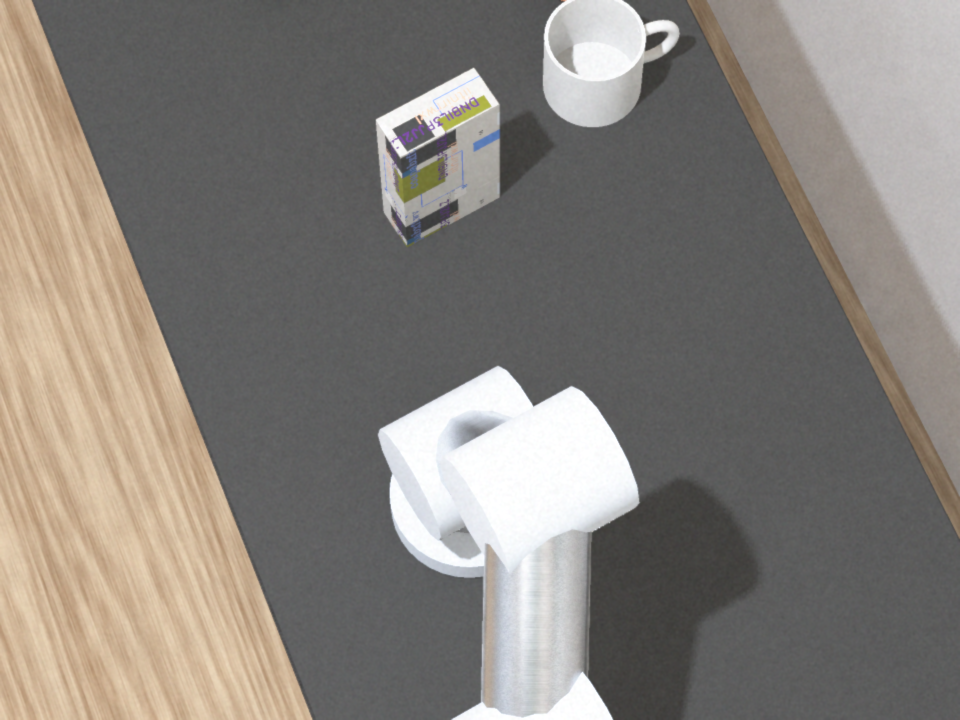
Q: How much distance lies between the mug located at 598,59 and the box located at 439,157, point to point?
A: About 0.26 meters
Q: Please identify which of the box located at 439,157 and the spot at 587,472 is nearest the camera.
A: The spot at 587,472
Q: Depth order question: does the spot at 63,694 come after the spot at 630,86 going away from the camera?
A: Yes
Q: What is the range offset of the spot at 171,91 behind the spot at 516,583?
A: About 0.50 meters
Q: How far away does the mug located at 598,59 sit from the point where this was shot?
A: About 2.42 meters
